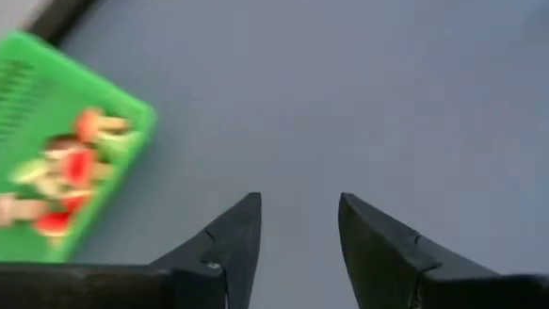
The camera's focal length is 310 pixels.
**Question:** Is the green basket seen at [28, 159] found on the right side of the jaws from the camera's view? Reply YES or NO.
**Answer:** NO

**Question:** Question for the scene: gripper goes 310mm ahead in its facing direction — is the green basket seen at [28, 159] still beyond it? Reply YES or NO.
**Answer:** NO

